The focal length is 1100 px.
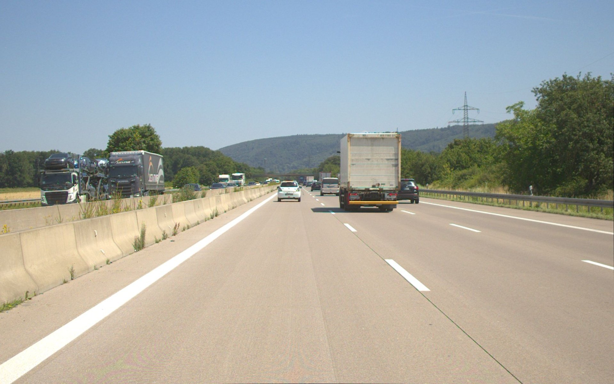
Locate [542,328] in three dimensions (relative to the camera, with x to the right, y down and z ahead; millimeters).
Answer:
(2451, 1442, 11319)

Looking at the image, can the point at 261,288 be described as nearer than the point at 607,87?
Yes

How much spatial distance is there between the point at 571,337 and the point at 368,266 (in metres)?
8.89

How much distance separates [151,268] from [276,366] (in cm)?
1022

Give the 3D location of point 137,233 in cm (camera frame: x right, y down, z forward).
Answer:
(-356, 95, 2319)

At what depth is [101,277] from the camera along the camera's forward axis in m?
17.2

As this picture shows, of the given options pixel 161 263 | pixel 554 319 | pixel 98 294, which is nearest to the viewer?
pixel 554 319

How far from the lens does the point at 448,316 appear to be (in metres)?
12.4

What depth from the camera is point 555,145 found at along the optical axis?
77297 millimetres

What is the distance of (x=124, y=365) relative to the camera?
9.03 meters

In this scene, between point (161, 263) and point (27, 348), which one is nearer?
point (27, 348)

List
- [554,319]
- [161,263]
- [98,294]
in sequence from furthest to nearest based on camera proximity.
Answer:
[161,263] → [98,294] → [554,319]

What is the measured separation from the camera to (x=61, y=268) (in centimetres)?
1582

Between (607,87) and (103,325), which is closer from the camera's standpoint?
(103,325)

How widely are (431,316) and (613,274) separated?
23.1 feet

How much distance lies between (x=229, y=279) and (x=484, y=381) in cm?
888

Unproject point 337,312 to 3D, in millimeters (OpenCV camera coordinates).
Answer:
(381, 1434, 12703)

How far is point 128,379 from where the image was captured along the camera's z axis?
8464 mm

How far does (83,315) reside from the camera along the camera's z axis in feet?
40.5

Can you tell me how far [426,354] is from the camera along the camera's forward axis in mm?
9655

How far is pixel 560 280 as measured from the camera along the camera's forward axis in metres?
17.0

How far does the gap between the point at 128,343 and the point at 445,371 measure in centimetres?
312

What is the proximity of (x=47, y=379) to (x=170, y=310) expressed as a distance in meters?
4.40
